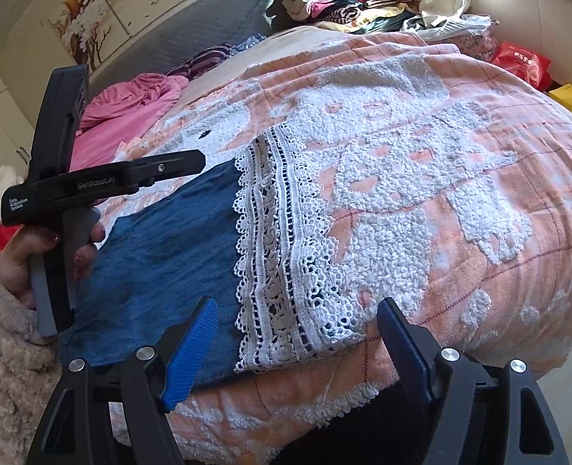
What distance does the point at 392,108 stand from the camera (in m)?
0.241

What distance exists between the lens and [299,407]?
119 mm

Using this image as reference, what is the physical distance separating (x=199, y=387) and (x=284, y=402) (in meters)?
0.065

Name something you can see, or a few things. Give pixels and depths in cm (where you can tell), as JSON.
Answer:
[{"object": "white lace hem", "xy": [283, 253]}, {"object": "peach bedspread", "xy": [491, 193], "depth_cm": 13.2}]

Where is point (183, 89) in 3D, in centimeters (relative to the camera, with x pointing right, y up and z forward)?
(-63.8, 87.9, 134.3)

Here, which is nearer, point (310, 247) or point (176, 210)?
point (310, 247)

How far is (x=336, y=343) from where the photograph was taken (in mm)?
113

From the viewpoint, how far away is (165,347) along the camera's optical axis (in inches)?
3.03

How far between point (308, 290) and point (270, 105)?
356 millimetres

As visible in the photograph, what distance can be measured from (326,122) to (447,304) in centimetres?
22.0

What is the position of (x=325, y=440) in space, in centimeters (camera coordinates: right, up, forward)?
(1.9, -10.7, 10.2)

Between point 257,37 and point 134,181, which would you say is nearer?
point 134,181

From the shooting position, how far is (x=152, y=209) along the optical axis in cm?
29.0

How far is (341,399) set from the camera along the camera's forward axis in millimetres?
105

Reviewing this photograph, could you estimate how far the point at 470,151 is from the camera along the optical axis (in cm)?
16.0

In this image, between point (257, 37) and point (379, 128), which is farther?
point (257, 37)

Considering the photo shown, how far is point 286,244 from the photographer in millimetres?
152

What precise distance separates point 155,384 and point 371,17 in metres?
1.805
